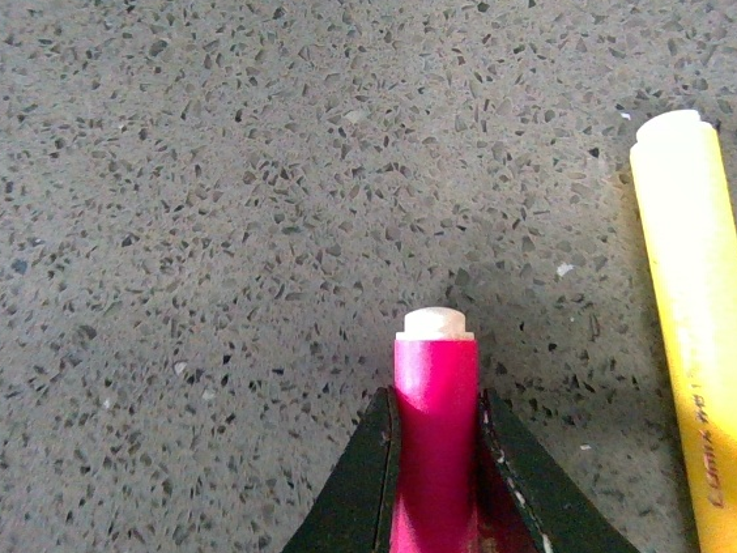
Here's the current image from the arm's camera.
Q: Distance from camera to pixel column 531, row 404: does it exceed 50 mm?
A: Yes.
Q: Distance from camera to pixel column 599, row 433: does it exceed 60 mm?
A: Yes.
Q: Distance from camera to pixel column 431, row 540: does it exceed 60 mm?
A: Yes.
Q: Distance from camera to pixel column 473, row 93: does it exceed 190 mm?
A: No.
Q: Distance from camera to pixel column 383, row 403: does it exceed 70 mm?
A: Yes.
